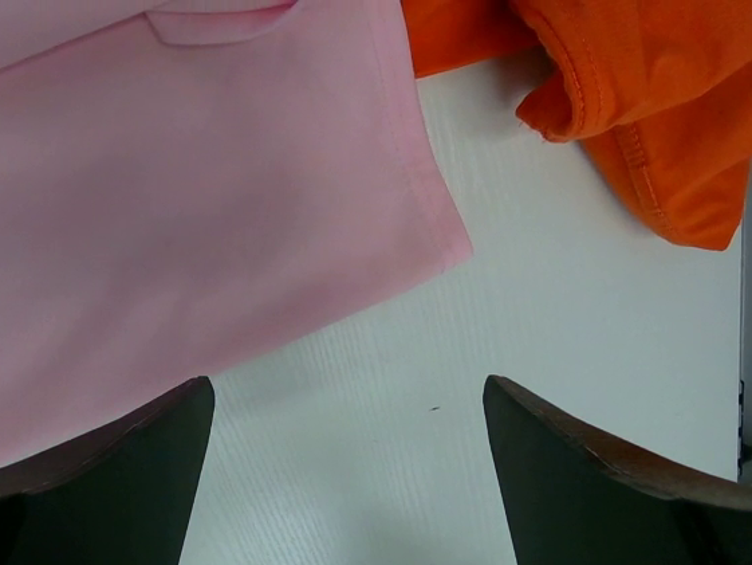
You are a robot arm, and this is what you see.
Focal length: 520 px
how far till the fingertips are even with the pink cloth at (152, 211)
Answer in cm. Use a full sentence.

Counting only the direction the gripper points, the pink cloth at (152, 211) is ahead of the jaw tips by 9.0 centimeters.

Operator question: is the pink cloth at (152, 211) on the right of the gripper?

no

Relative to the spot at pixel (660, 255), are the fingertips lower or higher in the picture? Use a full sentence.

In the picture, the fingertips appear lower than the spot at pixel (660, 255).

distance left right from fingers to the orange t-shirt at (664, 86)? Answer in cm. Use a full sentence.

The side-to-side move that centers the gripper on the orange t-shirt at (664, 86) is 11.9 centimeters right.

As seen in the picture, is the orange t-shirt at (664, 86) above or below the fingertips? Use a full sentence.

In the picture, the orange t-shirt at (664, 86) is above the fingertips.

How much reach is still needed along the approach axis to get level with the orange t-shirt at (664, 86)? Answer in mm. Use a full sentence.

Measured along the approach axis, the fingertips are short of the orange t-shirt at (664, 86) by 114 millimeters.

